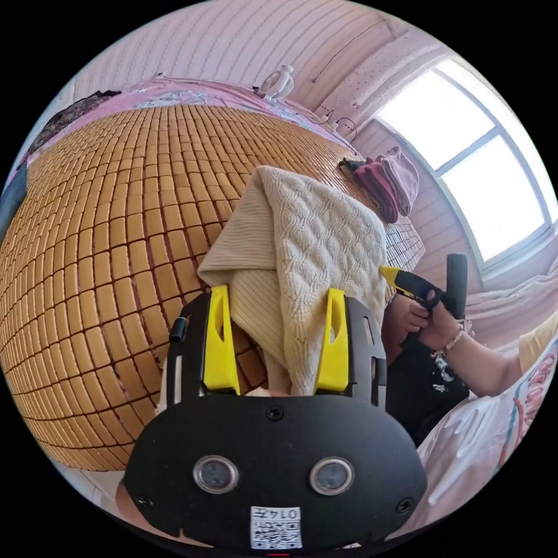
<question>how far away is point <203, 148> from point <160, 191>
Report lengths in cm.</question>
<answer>approx. 18.6 cm</answer>
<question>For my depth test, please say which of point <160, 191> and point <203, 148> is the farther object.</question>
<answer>point <203, 148></answer>
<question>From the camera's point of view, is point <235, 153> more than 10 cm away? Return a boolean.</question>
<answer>true</answer>
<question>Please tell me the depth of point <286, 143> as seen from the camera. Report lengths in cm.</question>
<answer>approx. 46.3 cm</answer>
